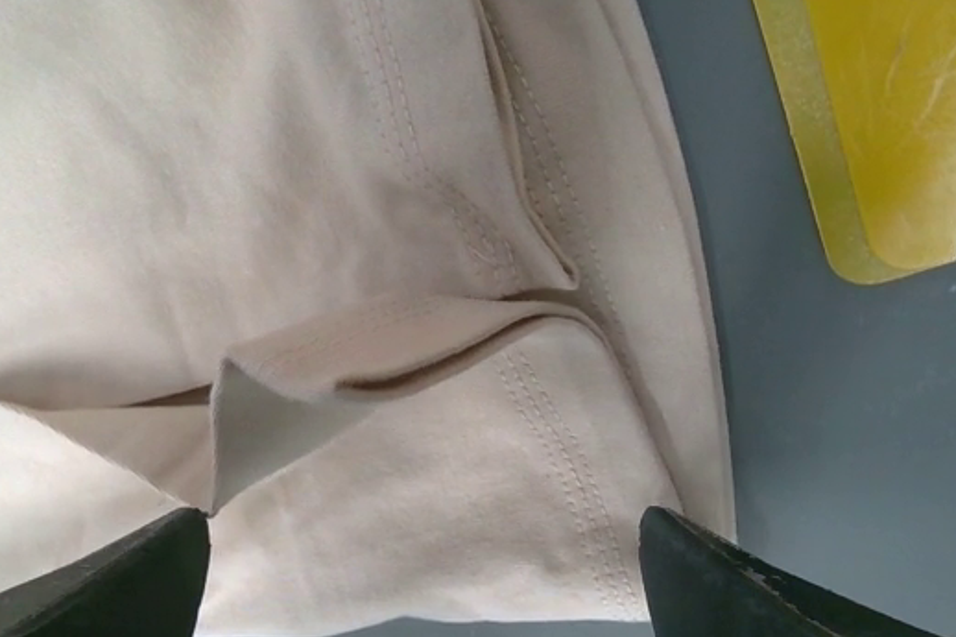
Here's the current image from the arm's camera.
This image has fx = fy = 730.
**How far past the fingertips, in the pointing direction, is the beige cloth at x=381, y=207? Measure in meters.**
0.051 meters.

